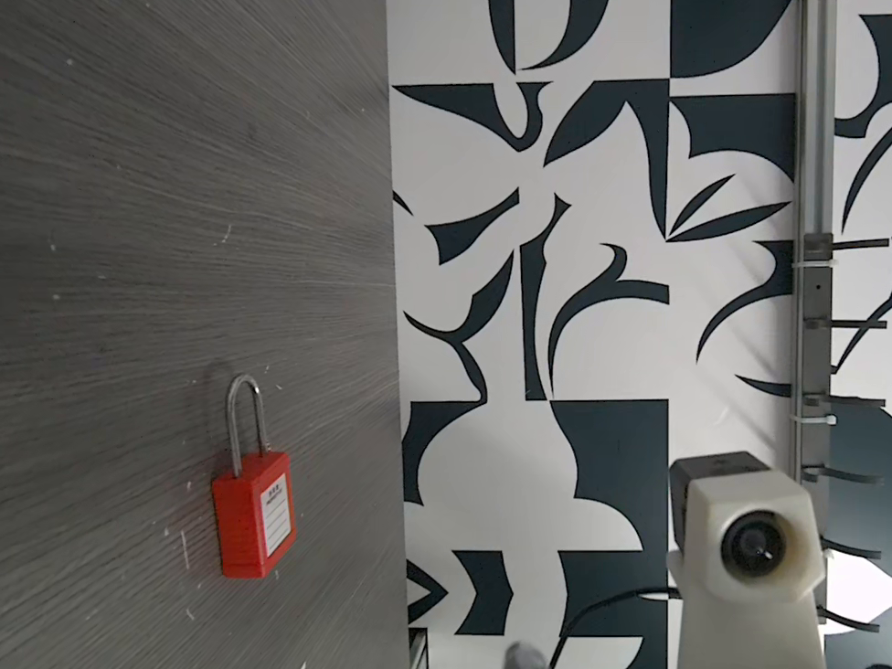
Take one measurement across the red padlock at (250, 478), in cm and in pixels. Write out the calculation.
Real size ≈ 9.4 cm
Edge pixels: (240, 374), (260, 577)
Apparent size = √((260 - 240)² + (577 - 374)²) = 204 px
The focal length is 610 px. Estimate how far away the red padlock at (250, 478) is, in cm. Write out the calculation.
Depth = focal length × real size / apparent size = 610 × 9.4 / 204 = 28.1 cm
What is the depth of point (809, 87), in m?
0.64
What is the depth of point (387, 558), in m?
0.58
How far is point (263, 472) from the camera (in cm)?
28.8
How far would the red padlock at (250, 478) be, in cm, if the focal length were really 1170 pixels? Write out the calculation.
Depth = focal length × real size / apparent size = 1170 × 9.4 / 204 = 53.9 cm
